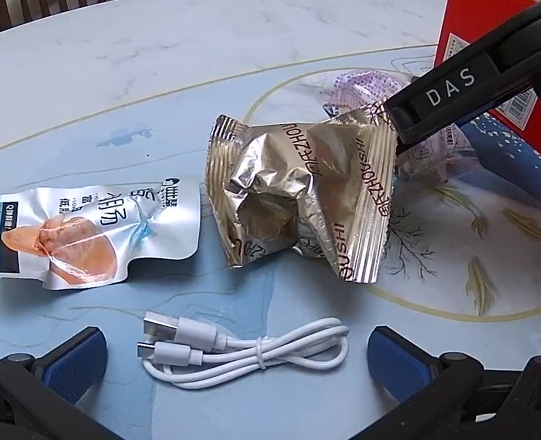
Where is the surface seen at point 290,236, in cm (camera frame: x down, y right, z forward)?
(0.7, 0.9, 17.7)

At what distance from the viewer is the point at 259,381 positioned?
0.144 meters

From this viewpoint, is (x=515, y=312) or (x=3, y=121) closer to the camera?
(x=515, y=312)

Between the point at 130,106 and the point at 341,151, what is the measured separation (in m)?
0.188

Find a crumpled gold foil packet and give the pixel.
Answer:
(298, 197)

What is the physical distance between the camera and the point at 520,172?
0.827ft

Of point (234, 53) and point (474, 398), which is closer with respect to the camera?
point (474, 398)

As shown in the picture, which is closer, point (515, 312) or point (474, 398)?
point (474, 398)

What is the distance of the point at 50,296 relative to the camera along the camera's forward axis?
0.529ft

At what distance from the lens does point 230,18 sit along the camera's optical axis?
41.4 centimetres

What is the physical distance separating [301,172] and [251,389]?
0.081 meters

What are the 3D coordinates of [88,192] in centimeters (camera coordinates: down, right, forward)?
(-1.5, -9.3, 19.8)

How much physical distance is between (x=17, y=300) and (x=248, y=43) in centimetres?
30.1

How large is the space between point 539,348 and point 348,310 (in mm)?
97

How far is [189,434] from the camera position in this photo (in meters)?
0.128

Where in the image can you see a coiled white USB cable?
(243,351)

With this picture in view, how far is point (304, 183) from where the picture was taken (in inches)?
5.63

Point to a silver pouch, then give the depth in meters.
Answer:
(83,230), 0.171 meters

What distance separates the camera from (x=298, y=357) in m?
0.147

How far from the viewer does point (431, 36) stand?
1.417 feet
